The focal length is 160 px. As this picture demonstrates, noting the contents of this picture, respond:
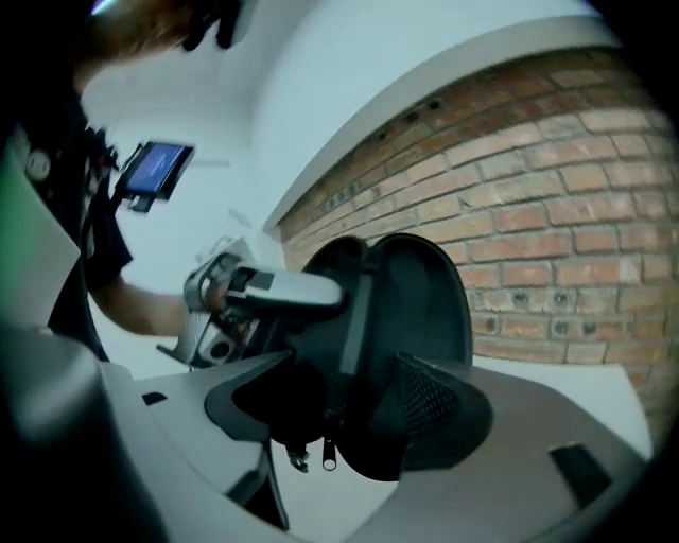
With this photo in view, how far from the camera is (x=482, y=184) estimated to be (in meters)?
0.263

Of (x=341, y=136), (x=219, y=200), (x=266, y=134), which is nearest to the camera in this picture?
(x=341, y=136)

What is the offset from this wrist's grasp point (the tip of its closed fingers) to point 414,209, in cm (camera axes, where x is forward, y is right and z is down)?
(30.0, 20.2, -23.6)

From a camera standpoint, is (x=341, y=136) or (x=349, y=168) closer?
(x=341, y=136)

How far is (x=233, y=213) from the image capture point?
1130mm

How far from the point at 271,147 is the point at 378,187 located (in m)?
0.786

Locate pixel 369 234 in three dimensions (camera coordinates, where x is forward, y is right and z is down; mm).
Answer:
(545, 89, -140)

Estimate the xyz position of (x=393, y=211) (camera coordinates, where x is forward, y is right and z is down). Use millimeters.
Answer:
(459, 150, -194)

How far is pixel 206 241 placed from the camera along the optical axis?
40.20 inches

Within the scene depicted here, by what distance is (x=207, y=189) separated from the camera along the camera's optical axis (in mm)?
1000

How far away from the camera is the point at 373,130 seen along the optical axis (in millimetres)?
388

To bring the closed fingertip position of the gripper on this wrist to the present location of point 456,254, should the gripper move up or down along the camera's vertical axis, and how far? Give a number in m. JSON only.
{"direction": "up", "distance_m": 0.105}

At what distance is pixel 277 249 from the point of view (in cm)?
123.7

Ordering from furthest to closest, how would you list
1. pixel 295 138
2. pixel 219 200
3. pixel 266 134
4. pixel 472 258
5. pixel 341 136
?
pixel 219 200
pixel 266 134
pixel 295 138
pixel 341 136
pixel 472 258

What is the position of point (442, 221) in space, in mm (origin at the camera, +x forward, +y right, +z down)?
(355, 249, -136)

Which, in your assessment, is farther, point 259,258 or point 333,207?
point 259,258

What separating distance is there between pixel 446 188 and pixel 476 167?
91mm

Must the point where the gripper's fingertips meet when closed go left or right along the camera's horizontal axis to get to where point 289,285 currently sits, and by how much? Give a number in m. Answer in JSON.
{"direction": "left", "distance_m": 0.032}

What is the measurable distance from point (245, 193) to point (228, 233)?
0.383 metres

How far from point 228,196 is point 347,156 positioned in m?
1.157

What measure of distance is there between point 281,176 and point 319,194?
21.8 cm

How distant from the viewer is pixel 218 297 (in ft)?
0.387

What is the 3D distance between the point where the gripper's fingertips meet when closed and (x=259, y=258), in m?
1.286

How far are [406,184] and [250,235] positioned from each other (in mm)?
1210

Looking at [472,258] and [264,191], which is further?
[264,191]

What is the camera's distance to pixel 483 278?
302 millimetres

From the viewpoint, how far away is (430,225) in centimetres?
38.2
